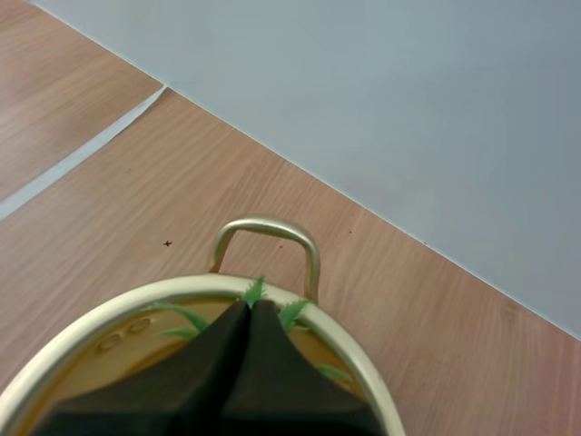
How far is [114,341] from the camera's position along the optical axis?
0.520 ft

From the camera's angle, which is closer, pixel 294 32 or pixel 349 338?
pixel 349 338

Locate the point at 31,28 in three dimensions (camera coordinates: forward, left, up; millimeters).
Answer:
(338, 253, 187)

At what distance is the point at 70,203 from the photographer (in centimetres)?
25.2

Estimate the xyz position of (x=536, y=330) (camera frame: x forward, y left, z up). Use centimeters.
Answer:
(25.3, -17.8, -7.9)

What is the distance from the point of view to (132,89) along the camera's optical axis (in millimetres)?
316

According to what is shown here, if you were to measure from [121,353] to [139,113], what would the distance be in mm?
214

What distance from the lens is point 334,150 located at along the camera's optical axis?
26.1 centimetres

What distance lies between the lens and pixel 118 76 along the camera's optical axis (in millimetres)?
322

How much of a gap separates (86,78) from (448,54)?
0.304 meters

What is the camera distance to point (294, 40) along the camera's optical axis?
21.5 cm

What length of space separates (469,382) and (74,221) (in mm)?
290

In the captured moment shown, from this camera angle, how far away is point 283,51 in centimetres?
22.3

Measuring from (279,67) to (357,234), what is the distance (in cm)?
13.3

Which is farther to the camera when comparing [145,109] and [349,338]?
[145,109]

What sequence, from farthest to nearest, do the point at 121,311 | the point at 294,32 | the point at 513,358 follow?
1. the point at 513,358
2. the point at 294,32
3. the point at 121,311

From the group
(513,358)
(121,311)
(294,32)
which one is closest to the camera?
(121,311)

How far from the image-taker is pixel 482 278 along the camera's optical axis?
26.7cm

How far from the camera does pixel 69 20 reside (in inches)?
13.37

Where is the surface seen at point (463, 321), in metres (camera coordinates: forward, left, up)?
(0.249, -0.122, -0.071)

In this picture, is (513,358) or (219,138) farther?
(219,138)

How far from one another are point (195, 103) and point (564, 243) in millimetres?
298

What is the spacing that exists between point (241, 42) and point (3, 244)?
0.209m
